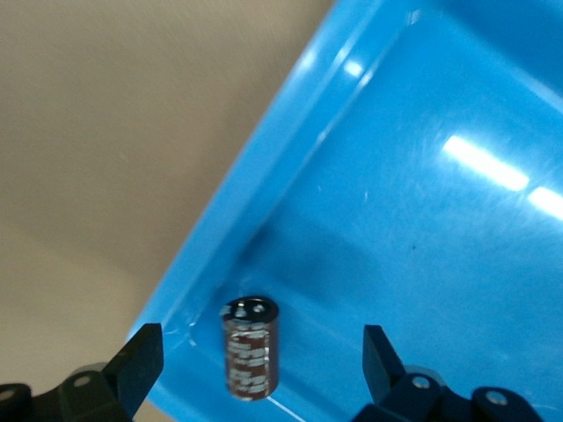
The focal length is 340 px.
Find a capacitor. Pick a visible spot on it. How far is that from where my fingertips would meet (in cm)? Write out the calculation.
Where the fingertips would meet: at (262, 343), depth ≈ 16.4 cm
Capacitor: at (250, 360), depth ≈ 16.0 cm
Ahead = object depth - fingertip depth = 16.0 - 16.4 = -0.4 cm
Right of the fingertips ≈ -0.6 cm
Down from the fingertips ≈ 0.7 cm
Straight-line distance = √(ahead² + right² + down²) = √((-0.4)² + (-0.6)² + 0.7²) = 1.0 cm
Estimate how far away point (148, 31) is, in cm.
16.5
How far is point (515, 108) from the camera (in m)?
0.145
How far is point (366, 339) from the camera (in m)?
0.143
